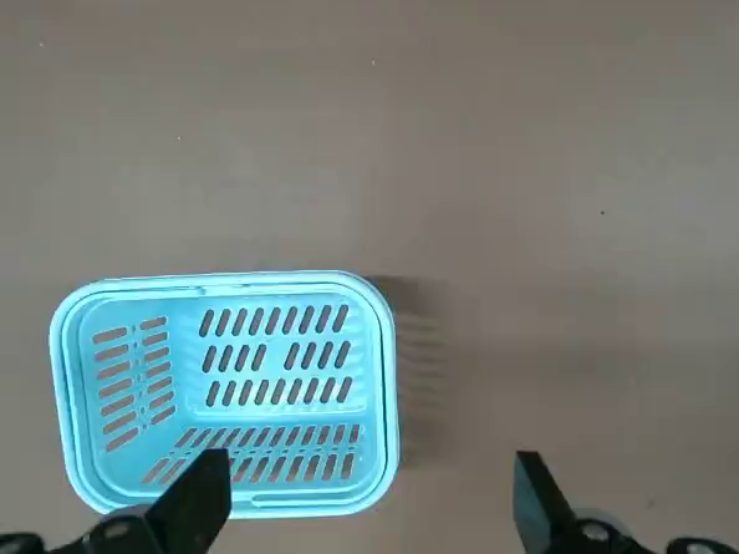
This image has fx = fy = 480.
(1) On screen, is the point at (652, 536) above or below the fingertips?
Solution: below
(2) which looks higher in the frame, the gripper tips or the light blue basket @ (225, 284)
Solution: the light blue basket @ (225, 284)
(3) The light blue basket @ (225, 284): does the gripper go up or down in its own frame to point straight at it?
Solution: up
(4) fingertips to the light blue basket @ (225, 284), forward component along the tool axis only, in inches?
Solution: 11.3 in
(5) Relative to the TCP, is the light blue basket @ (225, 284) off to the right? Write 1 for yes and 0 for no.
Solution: 0
